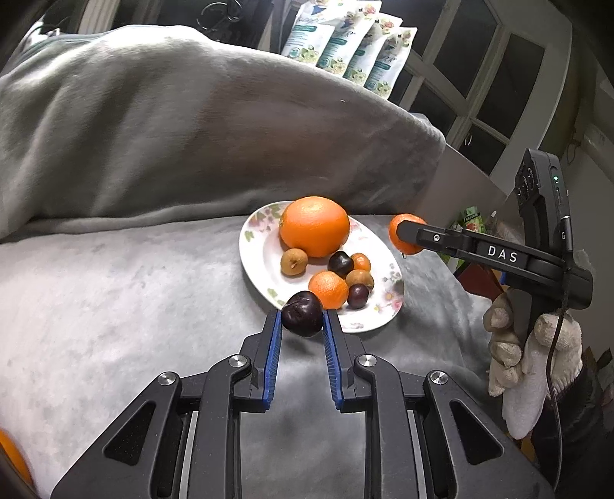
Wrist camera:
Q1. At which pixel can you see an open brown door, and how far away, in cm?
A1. not in frame

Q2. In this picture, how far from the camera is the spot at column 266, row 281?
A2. approximately 19.4 centimeters

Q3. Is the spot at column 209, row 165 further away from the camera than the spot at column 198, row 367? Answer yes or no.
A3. yes

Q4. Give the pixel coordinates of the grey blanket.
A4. column 114, row 291

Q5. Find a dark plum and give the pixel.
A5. column 301, row 313

